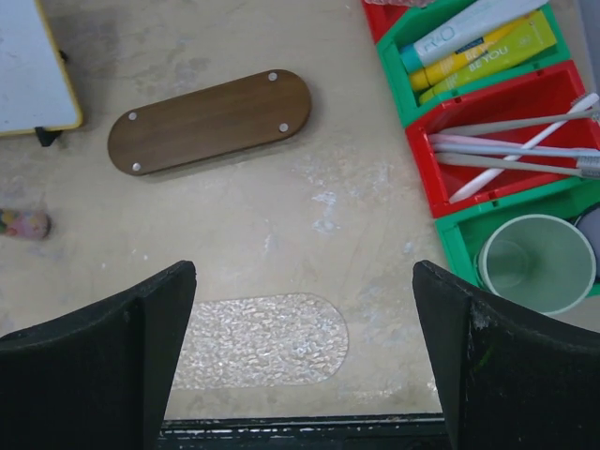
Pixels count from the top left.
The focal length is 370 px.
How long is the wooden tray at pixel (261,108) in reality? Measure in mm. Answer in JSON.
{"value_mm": 307}
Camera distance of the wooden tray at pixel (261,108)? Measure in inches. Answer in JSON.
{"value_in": 19.8}
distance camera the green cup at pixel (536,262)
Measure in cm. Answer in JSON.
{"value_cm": 40.7}
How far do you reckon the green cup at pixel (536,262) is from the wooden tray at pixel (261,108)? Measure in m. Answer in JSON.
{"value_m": 0.391}
